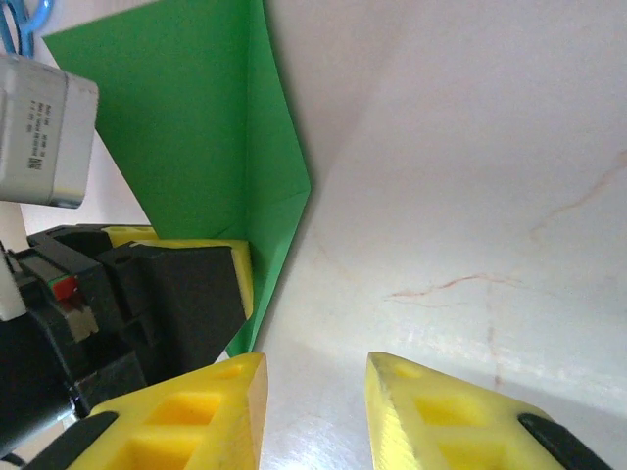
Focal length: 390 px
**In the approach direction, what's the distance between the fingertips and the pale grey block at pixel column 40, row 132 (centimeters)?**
Approx. 4.4 centimeters

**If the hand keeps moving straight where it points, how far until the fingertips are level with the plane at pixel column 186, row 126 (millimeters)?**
Approx. 99 millimeters

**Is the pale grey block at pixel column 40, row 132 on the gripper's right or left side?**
Left

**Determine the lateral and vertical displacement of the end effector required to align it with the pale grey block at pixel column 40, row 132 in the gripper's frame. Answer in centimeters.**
8.1 centimeters to the left, 4.9 centimeters up

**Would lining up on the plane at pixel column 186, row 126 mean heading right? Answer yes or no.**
No

